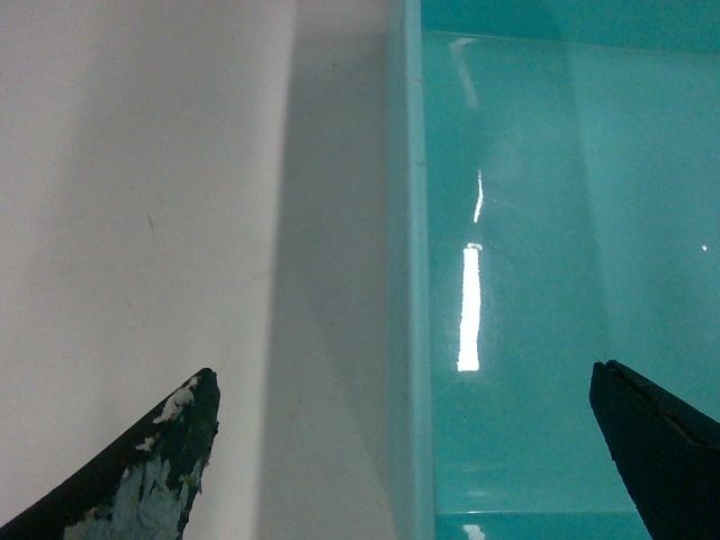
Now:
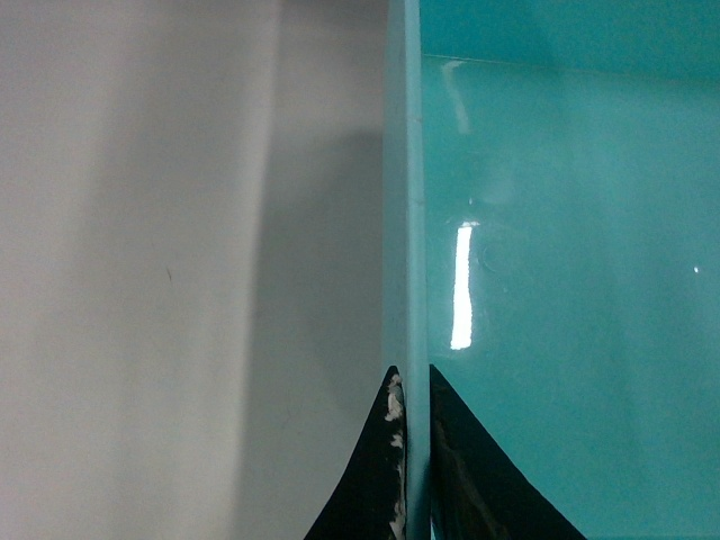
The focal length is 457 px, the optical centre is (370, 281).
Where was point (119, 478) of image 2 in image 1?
hidden
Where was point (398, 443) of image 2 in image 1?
on the gripper
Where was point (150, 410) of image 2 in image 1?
[135, 380]
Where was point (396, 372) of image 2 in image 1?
on the gripper
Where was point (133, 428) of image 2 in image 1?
[114, 402]
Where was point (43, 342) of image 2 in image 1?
out of view
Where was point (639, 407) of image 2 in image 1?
out of view
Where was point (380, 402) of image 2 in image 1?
on the gripper
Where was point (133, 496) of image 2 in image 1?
hidden
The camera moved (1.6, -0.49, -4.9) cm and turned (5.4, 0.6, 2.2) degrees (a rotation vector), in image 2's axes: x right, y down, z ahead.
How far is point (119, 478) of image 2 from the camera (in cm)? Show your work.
In image 1: hidden, so can't triangulate
Depth by eye ≈ 19.6 cm
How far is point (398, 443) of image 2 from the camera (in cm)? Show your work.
In image 1: it moves with the camera, so can't triangulate
Depth by eye ≈ 7.3 cm
